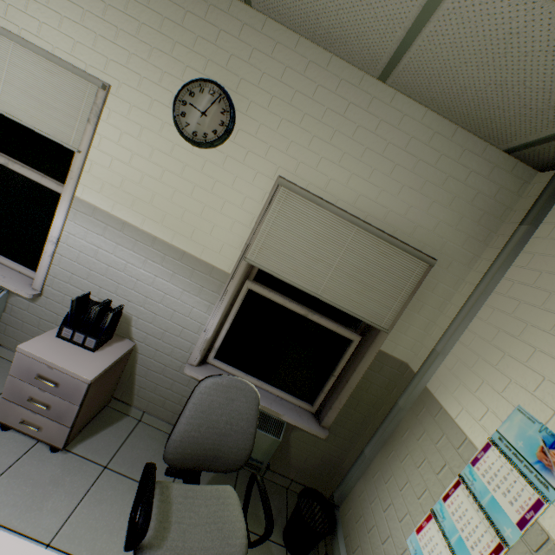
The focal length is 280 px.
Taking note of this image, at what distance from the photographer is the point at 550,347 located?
4.49 feet

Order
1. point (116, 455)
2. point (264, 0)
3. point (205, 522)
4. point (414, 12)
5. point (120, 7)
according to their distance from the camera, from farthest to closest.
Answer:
point (116, 455)
point (120, 7)
point (264, 0)
point (205, 522)
point (414, 12)

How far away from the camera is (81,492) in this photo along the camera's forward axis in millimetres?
1838

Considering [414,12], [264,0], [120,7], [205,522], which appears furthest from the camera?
[120,7]

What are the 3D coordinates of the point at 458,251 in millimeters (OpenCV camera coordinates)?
(1381, -202, 2119)

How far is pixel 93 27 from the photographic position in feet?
6.24

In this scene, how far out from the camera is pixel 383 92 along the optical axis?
1.92 metres

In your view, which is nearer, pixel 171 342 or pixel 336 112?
pixel 336 112

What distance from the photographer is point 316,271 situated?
2133 mm

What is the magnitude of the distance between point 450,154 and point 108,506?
3.36m

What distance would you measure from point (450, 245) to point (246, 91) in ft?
6.15

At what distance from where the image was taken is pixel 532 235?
1.77 m

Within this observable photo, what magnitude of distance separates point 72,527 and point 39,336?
1197 mm

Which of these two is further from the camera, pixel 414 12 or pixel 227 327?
pixel 227 327

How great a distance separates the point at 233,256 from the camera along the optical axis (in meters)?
2.19

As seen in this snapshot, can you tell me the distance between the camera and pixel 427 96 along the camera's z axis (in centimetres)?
179

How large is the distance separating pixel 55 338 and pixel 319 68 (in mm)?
2650

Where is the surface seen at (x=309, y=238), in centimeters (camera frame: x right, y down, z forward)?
(24, -29, 208)

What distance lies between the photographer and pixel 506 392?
4.79 ft

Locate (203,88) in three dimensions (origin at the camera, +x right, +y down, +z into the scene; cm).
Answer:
(-51, -130, 191)

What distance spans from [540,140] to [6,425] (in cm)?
393

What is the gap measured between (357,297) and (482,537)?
1393 millimetres

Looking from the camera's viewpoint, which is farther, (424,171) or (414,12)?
(424,171)
